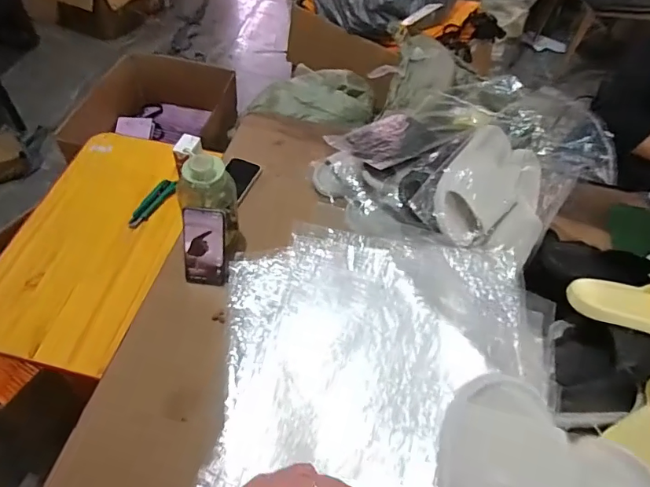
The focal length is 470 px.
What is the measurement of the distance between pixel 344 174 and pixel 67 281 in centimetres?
61.9

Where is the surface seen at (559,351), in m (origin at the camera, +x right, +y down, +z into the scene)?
(0.398, 0.185, 0.838)

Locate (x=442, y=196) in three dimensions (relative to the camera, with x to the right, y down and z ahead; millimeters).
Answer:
(192, -78, 796)

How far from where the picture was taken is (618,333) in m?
0.788

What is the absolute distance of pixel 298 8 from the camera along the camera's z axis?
241.1cm

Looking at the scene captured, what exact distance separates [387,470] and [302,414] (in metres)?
0.103

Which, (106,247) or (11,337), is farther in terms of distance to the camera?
(106,247)

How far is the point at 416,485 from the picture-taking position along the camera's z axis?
1.589ft

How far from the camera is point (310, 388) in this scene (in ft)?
1.728

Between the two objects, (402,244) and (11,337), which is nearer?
(402,244)

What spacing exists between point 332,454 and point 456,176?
1.643 feet

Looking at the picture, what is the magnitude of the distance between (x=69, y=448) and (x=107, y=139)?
2.418 feet

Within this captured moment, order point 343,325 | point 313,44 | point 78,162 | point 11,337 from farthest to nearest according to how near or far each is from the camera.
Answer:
point 313,44, point 78,162, point 11,337, point 343,325

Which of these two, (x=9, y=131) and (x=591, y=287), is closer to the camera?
(x=591, y=287)

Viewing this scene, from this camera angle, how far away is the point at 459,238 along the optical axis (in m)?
0.798

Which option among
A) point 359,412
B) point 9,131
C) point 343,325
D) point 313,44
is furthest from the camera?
point 313,44

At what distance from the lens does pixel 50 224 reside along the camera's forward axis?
3.111 ft

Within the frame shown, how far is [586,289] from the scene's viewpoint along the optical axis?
0.820m

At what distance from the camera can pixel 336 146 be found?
1.119m

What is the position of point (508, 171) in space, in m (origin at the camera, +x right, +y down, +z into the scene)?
(0.339, -0.134, 0.907)

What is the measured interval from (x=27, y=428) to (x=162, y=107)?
46.24 inches

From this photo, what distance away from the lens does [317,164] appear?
44.11 inches

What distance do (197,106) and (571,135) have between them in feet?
4.595
